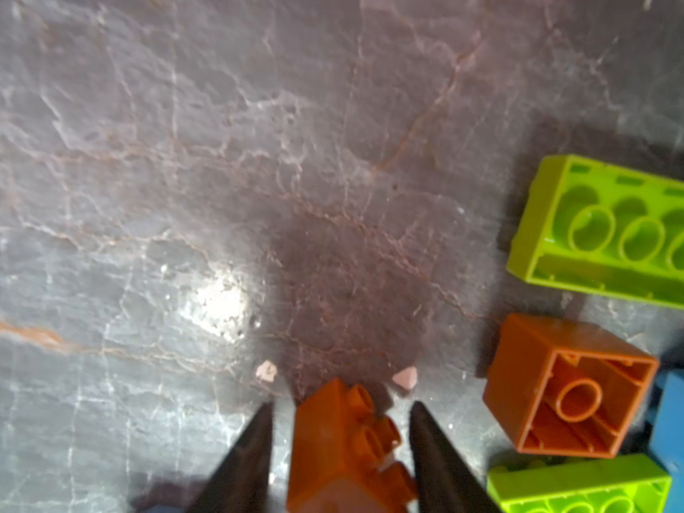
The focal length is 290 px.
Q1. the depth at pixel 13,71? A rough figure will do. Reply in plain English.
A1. 0.07 metres.

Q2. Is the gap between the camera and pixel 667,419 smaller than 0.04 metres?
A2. No

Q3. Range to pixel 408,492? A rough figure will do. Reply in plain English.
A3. I'd estimate 0.08 metres.

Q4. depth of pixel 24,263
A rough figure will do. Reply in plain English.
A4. It's roughly 0.08 metres from the lens.

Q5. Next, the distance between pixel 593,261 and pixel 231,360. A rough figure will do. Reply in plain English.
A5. Roughly 0.12 metres in a straight line.

